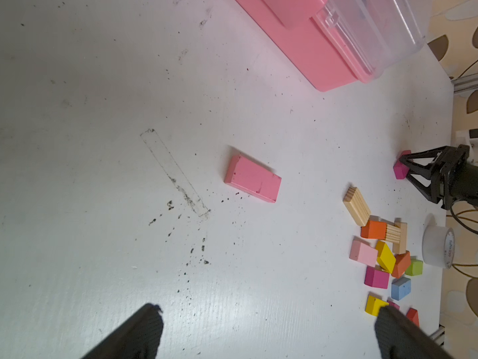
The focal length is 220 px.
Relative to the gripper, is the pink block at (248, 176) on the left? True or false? true
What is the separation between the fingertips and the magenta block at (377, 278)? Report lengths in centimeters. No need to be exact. around 36cm
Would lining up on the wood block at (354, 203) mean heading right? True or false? true
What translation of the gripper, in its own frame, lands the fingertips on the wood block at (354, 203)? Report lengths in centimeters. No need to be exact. right: 13cm, down: 9cm, forward: 24cm
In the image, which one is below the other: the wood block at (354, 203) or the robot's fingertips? the robot's fingertips
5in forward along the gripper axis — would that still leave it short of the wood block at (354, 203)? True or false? true
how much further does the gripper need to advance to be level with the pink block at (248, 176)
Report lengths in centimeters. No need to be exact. around 15cm
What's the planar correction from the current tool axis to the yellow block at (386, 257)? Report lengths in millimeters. right: 213mm, down: 203mm
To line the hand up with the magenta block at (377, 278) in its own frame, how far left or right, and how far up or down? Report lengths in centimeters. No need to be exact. right: 19cm, down: 22cm
